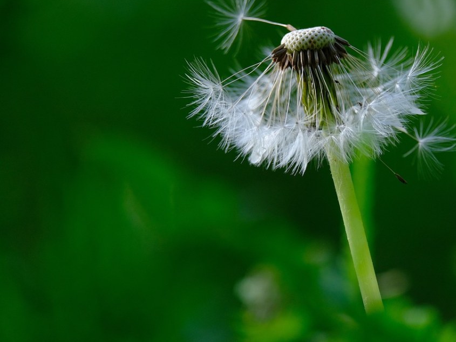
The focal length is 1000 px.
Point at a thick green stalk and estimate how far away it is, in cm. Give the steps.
Position in the image: (355, 233)
Endpoints: (333, 149), (375, 311)
Size in the image = √((375 - 333)² + (311 - 149)²) = 167 px
Real size ≈ 2.8 cm
Distance from the camera = focal length · real size / size in the image = 1000 · 2.8 / 167 = 16.8 cm
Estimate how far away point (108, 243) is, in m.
0.20
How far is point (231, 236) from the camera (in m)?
0.17
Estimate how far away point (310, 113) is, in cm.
18.8
